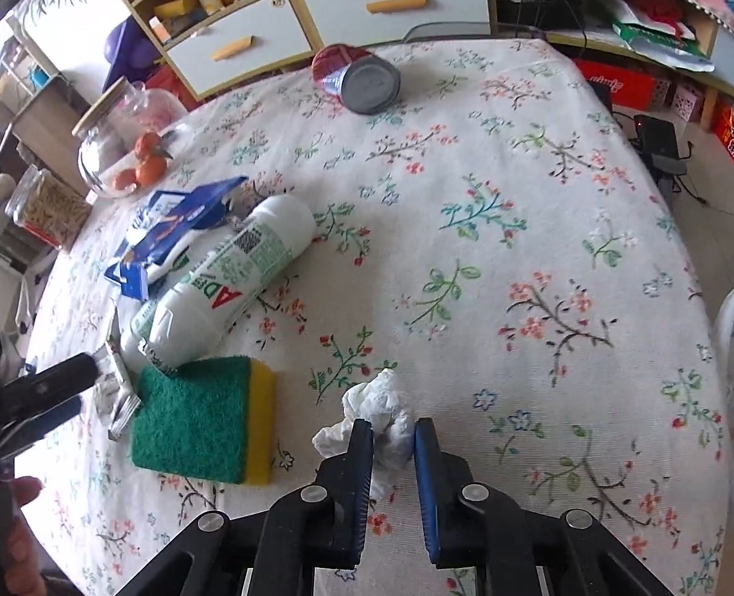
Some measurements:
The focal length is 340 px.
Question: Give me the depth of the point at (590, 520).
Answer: roughly 5.1 cm

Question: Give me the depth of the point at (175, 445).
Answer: roughly 13.5 cm

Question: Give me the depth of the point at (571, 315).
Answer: roughly 13.7 cm

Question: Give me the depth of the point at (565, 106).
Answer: roughly 19.9 cm

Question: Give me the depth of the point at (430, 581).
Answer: roughly 10.2 cm

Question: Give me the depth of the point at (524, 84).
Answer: roughly 22.1 cm

